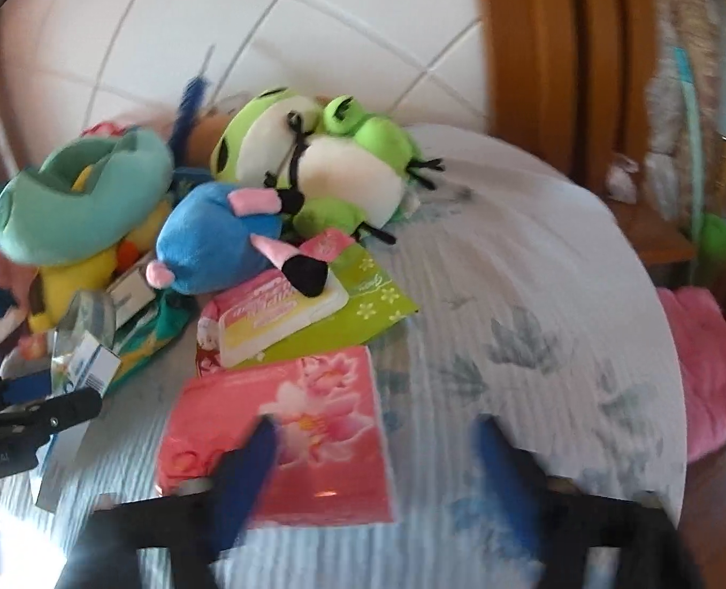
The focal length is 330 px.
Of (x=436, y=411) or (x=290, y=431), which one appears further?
(x=436, y=411)

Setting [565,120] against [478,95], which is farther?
[478,95]

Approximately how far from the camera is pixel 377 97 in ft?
2.414

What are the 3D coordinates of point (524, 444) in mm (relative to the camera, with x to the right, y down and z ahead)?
(92, 84, 158)

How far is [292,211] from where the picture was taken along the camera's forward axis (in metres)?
0.260

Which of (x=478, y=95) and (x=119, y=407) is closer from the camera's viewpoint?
(x=119, y=407)

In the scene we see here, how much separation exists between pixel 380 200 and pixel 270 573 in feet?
0.998

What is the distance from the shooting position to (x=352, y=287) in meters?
0.217

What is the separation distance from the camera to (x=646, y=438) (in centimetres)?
13.4

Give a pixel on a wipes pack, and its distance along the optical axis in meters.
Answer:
[277, 314], 0.212 meters

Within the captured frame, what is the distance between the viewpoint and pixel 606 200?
72.7 centimetres

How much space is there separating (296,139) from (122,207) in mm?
204

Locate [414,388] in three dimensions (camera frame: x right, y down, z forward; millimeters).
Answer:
(33, 60, 202)

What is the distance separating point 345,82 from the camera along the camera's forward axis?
0.707m

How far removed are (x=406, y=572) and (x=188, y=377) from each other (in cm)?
22.2

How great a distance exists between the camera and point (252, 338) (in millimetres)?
203

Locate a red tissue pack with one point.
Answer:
(283, 431)

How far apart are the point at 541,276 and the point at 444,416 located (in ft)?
0.511

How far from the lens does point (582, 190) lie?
13.34 inches

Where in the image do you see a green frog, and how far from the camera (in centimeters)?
[310,153], 29.5 centimeters
